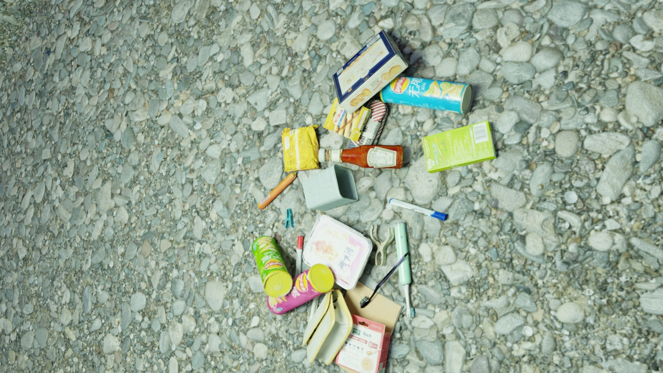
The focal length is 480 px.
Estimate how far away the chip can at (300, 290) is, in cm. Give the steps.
Opposite edges: (267, 305), (333, 272)
Physical size parallel to the image plane ≈ 18.5 cm
Size in the image = sqrt((333 - 267)^2 + (305 - 272)^2) = 74 px
Depth = focal length * physical size / size in the image = 480 * 18.5 / 74 = 120.0 cm
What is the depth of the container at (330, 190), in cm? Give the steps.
Opposite edges: (304, 195), (354, 180)
Physical size parallel to the image plane ≈ 13.5 cm
Size in the image = sqrt((354 - 304)^2 + (195 - 180)^2) = 52 px
Depth = focal length * physical size / size in the image = 480 * 13.5 / 52 = 124.6 cm
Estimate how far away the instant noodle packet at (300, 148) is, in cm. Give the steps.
Opposite edges: (301, 127), (301, 170)
Physical size parallel to the image plane ≈ 11.9 cm
Size in the image = 170 - 127 = 43 px
Depth = focal length * physical size / size in the image = 480 * 11.9 / 43 = 132.8 cm
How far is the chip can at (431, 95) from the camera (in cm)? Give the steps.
Opposite edges: (383, 88), (472, 101)
Physical size parallel to the image plane ≈ 21.2 cm
Size in the image = sqrt((472 - 383)^2 + (101 - 88)^2) = 90 px
Depth = focal length * physical size / size in the image = 480 * 21.2 / 90 = 113.1 cm
